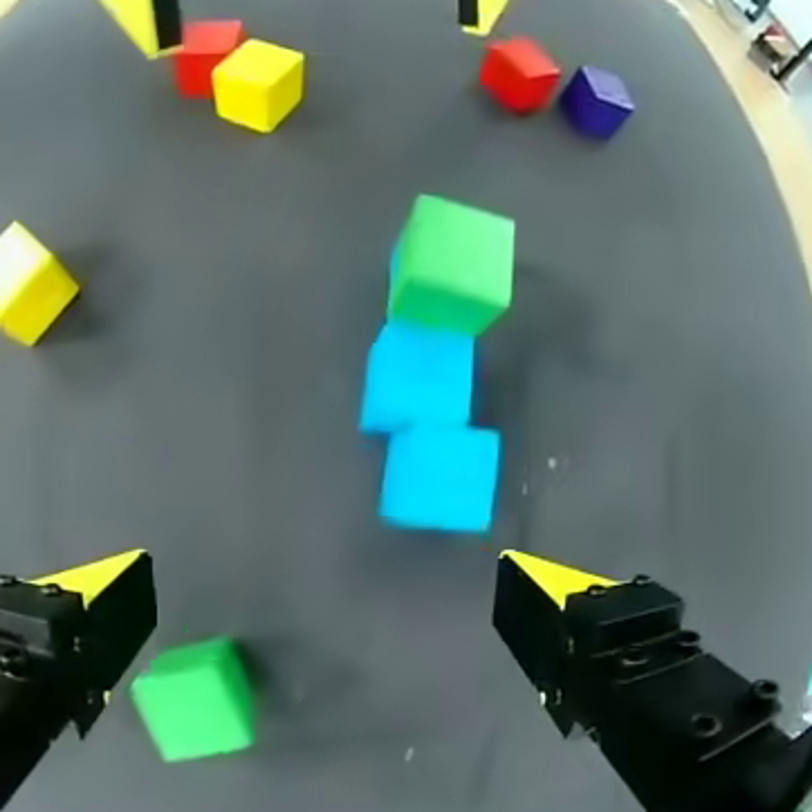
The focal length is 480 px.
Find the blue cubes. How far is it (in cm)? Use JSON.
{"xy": [443, 478], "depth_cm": 13.9}
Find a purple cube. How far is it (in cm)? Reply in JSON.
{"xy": [597, 97], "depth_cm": 19.6}
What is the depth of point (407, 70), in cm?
21.8
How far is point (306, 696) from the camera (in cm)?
14.6
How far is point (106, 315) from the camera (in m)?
0.169
